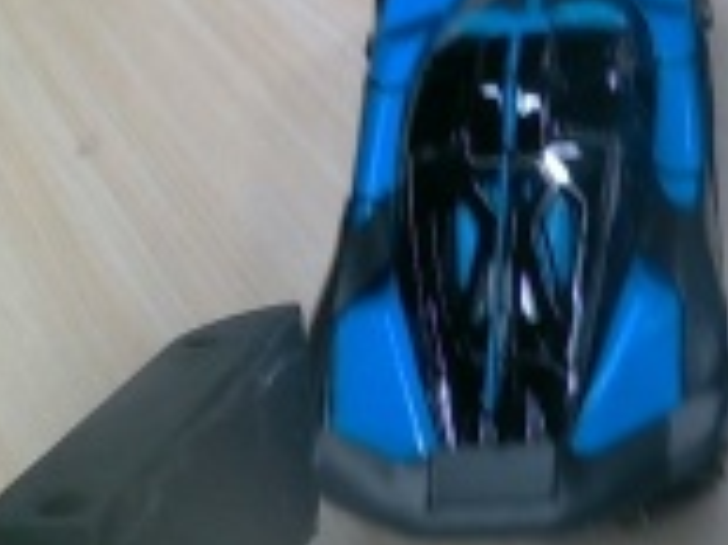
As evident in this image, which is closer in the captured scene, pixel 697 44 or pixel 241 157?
pixel 697 44

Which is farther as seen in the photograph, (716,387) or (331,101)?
(331,101)

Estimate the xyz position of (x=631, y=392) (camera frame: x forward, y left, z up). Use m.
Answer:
(0.137, -0.037, -0.017)

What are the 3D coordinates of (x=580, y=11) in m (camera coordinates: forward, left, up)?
(0.181, -0.039, 0.047)

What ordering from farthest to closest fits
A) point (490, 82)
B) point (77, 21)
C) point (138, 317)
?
point (77, 21)
point (138, 317)
point (490, 82)

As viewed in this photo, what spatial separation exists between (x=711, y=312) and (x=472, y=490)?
0.142ft

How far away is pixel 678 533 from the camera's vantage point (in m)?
0.154

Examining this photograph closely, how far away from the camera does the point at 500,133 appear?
0.541ft

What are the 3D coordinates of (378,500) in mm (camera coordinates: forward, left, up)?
(140, -2, -31)

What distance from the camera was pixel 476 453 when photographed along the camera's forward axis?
0.454ft

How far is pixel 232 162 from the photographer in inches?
9.17

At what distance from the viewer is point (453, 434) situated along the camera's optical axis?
0.467 ft

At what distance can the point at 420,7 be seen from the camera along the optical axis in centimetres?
20.3

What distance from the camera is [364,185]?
18.0cm

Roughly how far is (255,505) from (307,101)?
0.518 feet

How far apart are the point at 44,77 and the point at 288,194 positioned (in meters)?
0.082

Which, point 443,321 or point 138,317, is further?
point 138,317

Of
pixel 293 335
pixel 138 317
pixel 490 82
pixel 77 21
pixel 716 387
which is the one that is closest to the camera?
pixel 293 335

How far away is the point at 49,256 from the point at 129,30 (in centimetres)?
6.7

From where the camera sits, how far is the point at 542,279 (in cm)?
15.1

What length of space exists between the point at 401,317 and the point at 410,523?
0.033 m

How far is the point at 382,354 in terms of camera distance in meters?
0.154

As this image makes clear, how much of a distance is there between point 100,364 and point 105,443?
5.45 inches
